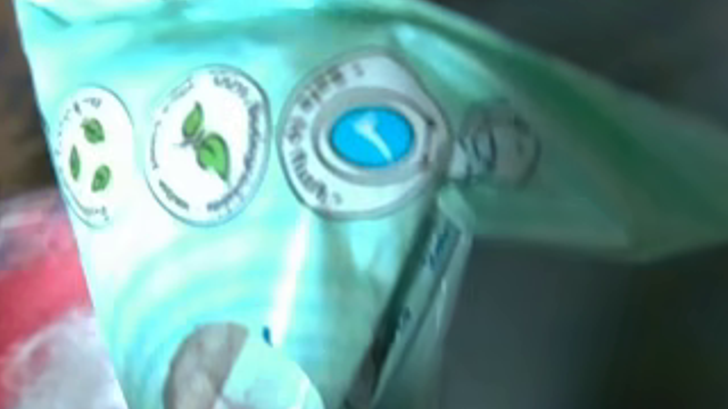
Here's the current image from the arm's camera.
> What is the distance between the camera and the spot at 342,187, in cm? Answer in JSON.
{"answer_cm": 8.7}
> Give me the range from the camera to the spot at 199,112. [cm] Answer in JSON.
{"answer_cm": 8.6}
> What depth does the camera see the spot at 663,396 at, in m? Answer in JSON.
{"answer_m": 0.306}
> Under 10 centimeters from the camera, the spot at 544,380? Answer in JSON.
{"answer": false}
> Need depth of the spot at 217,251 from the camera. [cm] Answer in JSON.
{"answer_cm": 8.4}
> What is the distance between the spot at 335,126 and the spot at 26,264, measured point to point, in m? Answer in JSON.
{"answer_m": 0.149}
